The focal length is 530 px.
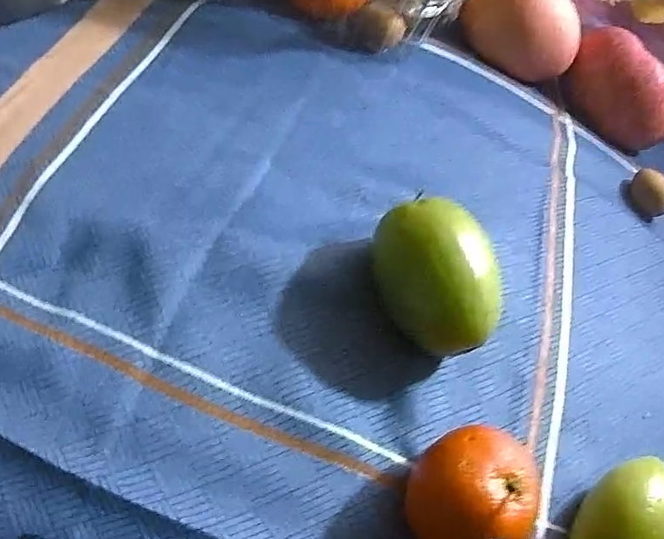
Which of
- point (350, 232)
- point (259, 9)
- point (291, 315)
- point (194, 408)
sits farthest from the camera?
point (259, 9)

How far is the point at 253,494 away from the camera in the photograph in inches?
5.09

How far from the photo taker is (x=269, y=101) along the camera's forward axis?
0.21m

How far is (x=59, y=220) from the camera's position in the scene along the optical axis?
0.504 feet

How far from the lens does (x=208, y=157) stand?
185 millimetres

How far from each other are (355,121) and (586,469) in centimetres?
16.3

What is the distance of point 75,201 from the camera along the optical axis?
0.16 meters

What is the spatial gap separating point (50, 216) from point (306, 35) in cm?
15.3

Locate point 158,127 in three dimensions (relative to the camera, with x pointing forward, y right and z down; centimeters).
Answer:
(18.6, -6.2, -5.6)

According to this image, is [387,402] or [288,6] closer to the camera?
[387,402]

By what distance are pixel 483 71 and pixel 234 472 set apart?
247 millimetres

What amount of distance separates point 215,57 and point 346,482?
0.18 meters

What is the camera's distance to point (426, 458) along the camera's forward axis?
0.13 metres

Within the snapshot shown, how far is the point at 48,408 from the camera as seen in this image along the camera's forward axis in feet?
0.40

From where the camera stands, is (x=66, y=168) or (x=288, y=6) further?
(x=288, y=6)

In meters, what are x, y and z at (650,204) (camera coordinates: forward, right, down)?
(0.256, 0.177, -0.045)

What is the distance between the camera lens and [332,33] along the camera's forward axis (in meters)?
0.25
